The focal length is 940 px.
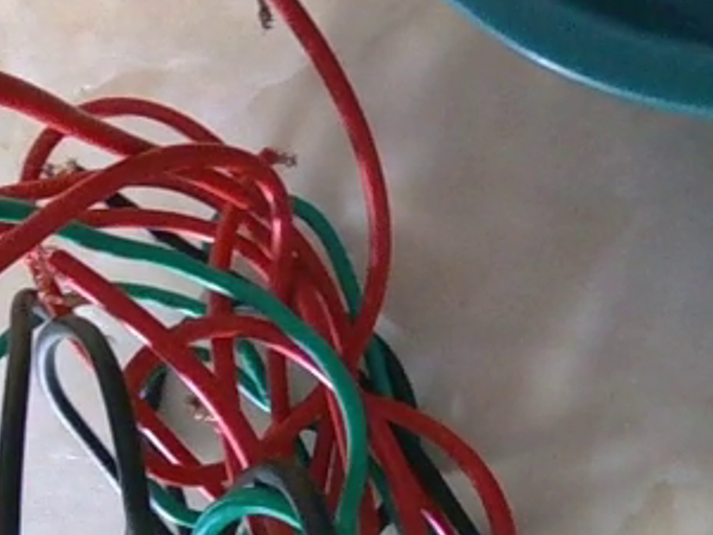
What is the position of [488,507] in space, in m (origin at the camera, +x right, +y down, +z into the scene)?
(0.019, 0.035, 0.135)

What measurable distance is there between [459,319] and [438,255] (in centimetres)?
1.1

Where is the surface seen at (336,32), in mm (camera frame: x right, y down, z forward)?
(-4, -40, 164)

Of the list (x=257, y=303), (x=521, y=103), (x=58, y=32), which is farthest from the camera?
(x=58, y=32)

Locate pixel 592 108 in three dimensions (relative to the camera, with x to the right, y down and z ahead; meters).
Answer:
(0.036, -0.024, 0.147)

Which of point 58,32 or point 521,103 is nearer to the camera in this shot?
point 521,103

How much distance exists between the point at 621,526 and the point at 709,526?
1.3 cm

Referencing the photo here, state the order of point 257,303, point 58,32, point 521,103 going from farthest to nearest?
point 58,32 → point 521,103 → point 257,303

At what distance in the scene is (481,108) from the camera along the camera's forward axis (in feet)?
0.507

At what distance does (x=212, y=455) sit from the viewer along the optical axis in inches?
7.00

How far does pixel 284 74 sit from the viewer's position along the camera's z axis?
0.168m

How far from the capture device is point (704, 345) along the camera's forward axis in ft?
0.467

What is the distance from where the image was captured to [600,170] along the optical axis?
147 millimetres

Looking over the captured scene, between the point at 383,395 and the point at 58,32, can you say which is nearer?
the point at 383,395

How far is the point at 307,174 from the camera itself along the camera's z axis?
16.8 centimetres

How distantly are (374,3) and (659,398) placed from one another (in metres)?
0.080

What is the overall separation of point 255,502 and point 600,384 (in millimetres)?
67

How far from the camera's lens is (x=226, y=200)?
0.145 metres

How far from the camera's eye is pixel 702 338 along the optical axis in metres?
0.143

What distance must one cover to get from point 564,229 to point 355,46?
0.047 meters

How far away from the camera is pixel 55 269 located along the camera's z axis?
12.9 cm

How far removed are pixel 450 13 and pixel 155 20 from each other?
58 mm
